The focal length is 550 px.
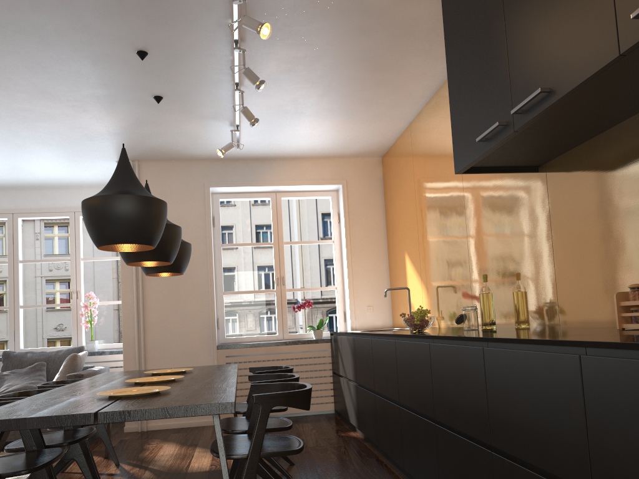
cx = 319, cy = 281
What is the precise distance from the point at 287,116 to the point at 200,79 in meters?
1.00

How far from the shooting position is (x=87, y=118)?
15.1ft

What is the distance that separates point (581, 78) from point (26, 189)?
640 cm

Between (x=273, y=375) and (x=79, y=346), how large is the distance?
3280 millimetres

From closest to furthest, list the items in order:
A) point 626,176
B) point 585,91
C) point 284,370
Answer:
point 585,91 < point 626,176 < point 284,370

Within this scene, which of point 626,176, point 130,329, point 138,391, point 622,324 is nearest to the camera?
point 622,324

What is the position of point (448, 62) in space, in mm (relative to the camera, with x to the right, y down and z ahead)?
(694, -1174, 2957)

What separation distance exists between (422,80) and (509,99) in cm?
204

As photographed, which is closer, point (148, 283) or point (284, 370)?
point (284, 370)

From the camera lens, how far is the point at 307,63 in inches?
151

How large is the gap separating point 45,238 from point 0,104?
59.7 metres

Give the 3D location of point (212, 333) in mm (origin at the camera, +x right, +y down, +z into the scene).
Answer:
(-1114, 552, 5746)

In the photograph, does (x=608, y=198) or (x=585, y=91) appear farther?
(x=608, y=198)

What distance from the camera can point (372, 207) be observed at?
6.12 metres

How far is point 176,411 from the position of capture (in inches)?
87.4

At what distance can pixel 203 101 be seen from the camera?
4.38 metres

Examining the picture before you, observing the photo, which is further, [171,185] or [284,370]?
[171,185]

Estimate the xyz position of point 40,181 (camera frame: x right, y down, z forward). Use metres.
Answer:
(-3.21, -1.14, 6.35)

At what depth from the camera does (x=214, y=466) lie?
3965mm

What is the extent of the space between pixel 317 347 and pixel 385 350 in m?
2.31

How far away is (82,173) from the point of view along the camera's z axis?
6.13 m

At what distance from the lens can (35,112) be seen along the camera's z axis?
4.41 metres

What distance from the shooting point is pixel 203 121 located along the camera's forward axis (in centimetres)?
481
